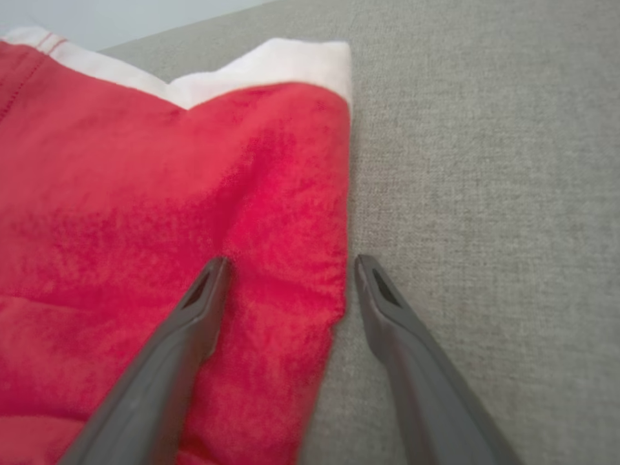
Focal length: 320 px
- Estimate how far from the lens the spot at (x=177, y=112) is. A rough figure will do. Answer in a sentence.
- Measured from the camera, the spot at (x=177, y=112) is 12 centimetres away.
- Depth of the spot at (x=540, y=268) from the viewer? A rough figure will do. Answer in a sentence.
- The spot at (x=540, y=268) lies at roughly 8 centimetres from the camera.
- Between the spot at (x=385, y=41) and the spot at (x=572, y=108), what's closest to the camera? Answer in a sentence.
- Measured from the camera, the closer of the spot at (x=385, y=41) and the spot at (x=572, y=108) is the spot at (x=572, y=108).
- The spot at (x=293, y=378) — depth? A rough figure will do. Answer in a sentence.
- The camera sees the spot at (x=293, y=378) at a depth of 8 centimetres.
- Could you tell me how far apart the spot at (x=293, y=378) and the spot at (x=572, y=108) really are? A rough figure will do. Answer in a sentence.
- The spot at (x=293, y=378) and the spot at (x=572, y=108) are 12 centimetres apart.
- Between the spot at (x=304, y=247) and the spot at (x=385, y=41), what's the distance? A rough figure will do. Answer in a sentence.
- The real-world distance between the spot at (x=304, y=247) and the spot at (x=385, y=41) is approximately 12 centimetres.
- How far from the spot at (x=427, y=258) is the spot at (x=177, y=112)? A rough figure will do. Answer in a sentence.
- The 3D distance between the spot at (x=177, y=112) and the spot at (x=427, y=258) comes to 11 centimetres.
